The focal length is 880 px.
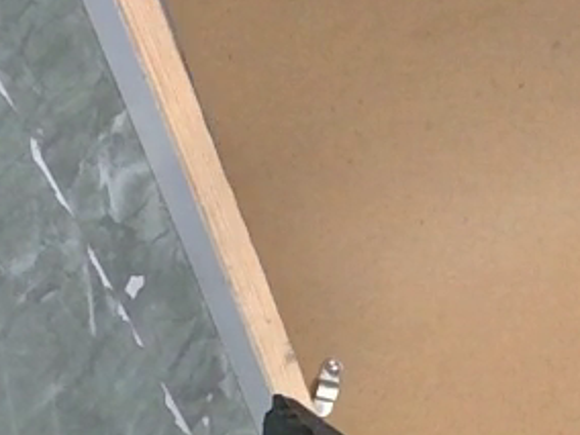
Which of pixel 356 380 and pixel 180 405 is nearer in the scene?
pixel 180 405

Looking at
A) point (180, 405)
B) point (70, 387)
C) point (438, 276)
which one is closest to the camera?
point (70, 387)

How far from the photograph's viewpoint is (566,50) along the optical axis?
0.328 meters

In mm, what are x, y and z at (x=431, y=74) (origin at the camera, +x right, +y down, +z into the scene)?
(46, -48, 326)

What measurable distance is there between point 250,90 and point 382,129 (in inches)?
1.93

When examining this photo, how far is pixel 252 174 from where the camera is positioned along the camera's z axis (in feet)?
1.069

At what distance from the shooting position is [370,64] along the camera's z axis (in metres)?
0.323

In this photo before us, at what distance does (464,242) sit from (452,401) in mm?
66

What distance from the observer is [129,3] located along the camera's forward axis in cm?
28.9

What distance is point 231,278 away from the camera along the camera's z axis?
318mm

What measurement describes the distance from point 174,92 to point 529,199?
0.442 feet

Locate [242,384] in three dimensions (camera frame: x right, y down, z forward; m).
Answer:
(-0.019, 0.064, 0.336)

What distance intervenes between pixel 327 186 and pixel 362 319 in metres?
0.054

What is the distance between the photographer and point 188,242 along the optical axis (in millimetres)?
318

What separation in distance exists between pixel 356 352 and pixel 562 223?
0.285ft

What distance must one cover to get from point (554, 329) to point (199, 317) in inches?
5.33

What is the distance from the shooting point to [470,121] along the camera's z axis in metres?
0.331

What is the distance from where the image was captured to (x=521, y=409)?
367mm

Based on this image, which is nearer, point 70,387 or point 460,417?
point 70,387

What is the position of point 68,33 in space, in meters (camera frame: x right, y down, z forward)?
(-0.074, -0.061, 0.291)

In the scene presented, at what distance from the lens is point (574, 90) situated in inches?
13.07

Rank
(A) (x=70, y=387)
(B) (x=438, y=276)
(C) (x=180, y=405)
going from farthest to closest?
(B) (x=438, y=276), (C) (x=180, y=405), (A) (x=70, y=387)
